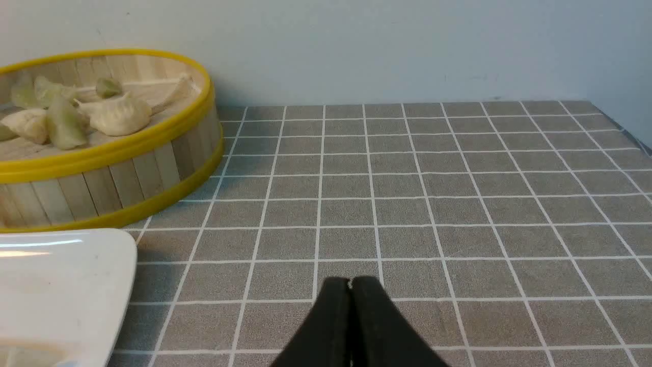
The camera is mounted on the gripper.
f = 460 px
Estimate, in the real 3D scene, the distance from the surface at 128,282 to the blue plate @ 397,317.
not in this picture

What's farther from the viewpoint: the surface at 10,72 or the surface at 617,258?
the surface at 10,72

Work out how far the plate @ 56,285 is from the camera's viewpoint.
~320 millimeters

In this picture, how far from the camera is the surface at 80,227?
~368 millimeters

